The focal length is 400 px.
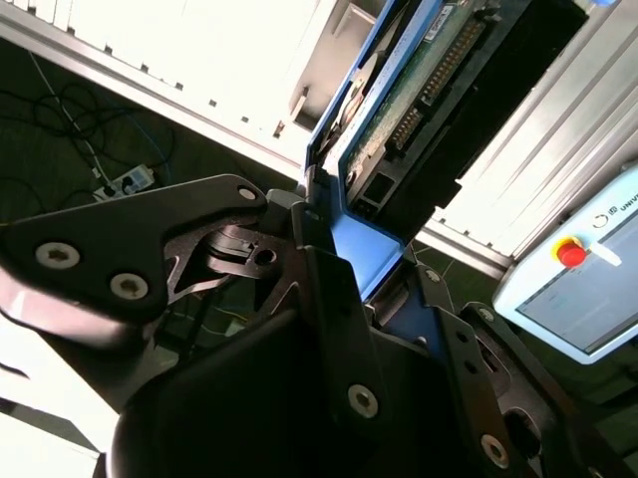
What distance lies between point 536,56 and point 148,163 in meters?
1.45

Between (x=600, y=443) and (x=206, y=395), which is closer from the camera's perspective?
(x=206, y=395)

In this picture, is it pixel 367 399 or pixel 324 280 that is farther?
pixel 324 280

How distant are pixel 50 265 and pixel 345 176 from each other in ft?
0.34

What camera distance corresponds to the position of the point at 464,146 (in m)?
0.11

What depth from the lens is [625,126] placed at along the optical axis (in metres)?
0.45

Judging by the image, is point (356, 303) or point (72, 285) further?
point (356, 303)

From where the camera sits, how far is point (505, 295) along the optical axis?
53.5cm

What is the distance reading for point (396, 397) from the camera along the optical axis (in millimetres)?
78

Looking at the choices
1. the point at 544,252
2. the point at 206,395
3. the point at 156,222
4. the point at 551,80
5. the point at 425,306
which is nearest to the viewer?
the point at 206,395

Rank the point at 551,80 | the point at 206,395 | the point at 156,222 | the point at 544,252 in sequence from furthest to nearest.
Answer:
the point at 544,252 → the point at 551,80 → the point at 156,222 → the point at 206,395

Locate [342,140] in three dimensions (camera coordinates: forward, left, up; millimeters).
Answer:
(172, -11, 42)

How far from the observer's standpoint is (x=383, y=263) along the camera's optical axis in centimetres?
13.0

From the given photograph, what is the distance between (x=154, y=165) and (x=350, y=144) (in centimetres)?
136.9

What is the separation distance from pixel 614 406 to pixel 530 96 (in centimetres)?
218.6

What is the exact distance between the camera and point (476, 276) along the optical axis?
163.6 centimetres

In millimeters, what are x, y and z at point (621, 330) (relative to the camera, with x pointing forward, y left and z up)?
(563, -439, -134)

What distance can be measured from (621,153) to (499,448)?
1.746 ft

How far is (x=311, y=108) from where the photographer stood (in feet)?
1.45

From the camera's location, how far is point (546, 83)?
429 mm

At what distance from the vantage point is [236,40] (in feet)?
1.36

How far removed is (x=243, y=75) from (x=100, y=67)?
0.16 m

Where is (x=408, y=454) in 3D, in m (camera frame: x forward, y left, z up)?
(0.068, -0.016, -0.038)
